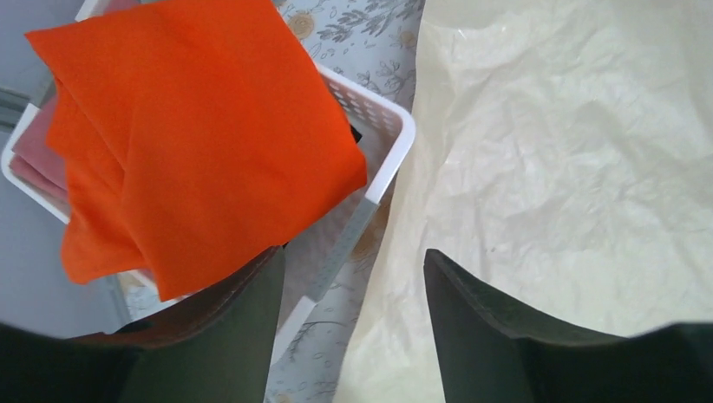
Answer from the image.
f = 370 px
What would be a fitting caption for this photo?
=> A bright orange-red cloth lies over a white basket beside a crinkled cream sheet.
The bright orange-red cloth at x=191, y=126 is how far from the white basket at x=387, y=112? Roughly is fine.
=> My estimate is 5 inches.
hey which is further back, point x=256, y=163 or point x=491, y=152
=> Point x=491, y=152 is the farther one.
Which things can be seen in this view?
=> A bright orange-red cloth, a white basket, something pinkish in the basket, a crinkled cream sheet, a floral-patterned surface and two dark gripper fingers are in view.
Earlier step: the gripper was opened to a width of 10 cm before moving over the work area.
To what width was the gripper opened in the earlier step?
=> 10 cm
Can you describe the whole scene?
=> A bright orange-red cloth is draped over a white plastic basket on the left, with something pinkish partly visible beneath it. A wrinkled cream sheet covers the right side, over a pale surface with a leafy floral pattern. Two dark gripper fingers reach in from the bottom edge.
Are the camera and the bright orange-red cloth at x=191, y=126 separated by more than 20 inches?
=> No
